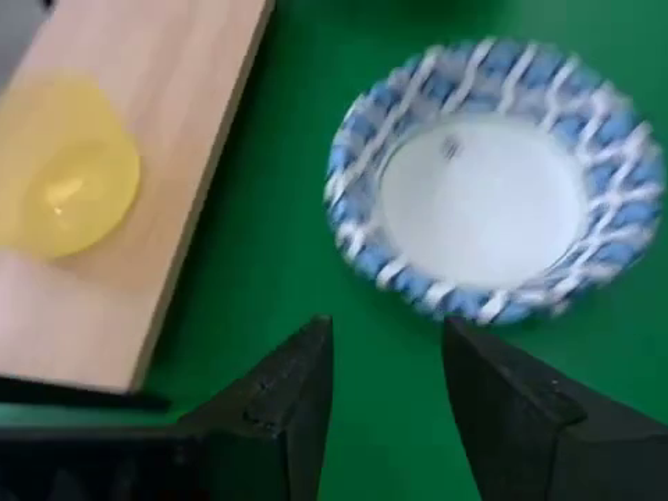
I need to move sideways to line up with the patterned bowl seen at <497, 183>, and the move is 90 mm right.
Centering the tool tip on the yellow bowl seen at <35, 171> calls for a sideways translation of 226 mm left.
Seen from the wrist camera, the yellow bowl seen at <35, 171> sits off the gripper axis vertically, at 4 mm up.
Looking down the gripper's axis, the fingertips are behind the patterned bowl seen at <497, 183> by 205 mm.
